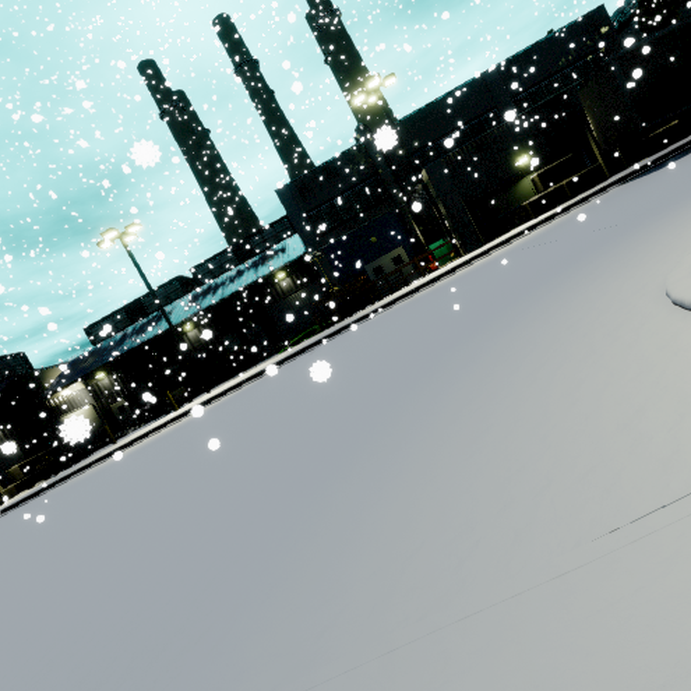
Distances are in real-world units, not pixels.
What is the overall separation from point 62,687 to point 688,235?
21.5ft

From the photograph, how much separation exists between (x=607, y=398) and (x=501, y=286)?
621 centimetres

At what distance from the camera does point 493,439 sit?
8.83 feet

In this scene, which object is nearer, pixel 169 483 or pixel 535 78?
pixel 169 483

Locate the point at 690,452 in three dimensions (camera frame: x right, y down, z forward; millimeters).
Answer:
(1333, 411, 1712)

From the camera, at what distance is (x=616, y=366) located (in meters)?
2.74

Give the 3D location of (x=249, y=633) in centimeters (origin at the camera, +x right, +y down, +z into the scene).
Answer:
(-45, 134, 219)

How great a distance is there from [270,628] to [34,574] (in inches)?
214

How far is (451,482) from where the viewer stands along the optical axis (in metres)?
2.47

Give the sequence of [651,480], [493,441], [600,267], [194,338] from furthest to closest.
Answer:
[194,338], [600,267], [493,441], [651,480]

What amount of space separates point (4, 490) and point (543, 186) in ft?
121

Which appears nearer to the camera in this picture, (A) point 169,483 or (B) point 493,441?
(B) point 493,441

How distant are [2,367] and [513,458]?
46.3 meters

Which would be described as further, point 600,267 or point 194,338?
point 194,338

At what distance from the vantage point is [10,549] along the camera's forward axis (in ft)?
30.6

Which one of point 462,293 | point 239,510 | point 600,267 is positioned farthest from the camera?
point 462,293

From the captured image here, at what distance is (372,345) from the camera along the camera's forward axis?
10063 millimetres

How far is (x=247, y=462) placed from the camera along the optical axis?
5.54 metres

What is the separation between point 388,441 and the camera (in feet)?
11.8

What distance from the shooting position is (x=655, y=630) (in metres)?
1.20

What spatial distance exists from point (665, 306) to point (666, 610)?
8.86ft

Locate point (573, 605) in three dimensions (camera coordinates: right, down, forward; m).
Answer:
(0.70, 0.80, 1.40)

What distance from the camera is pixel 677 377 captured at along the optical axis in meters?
2.25
